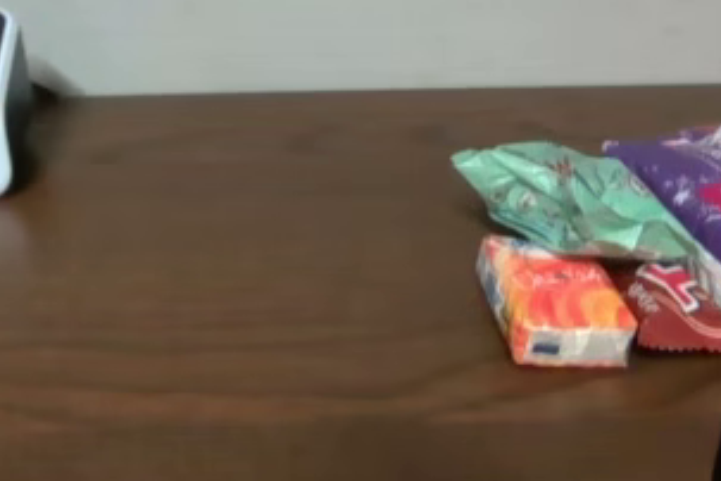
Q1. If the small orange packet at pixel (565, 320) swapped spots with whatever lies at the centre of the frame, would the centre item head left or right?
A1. Right.

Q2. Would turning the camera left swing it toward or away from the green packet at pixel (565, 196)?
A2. Away from.

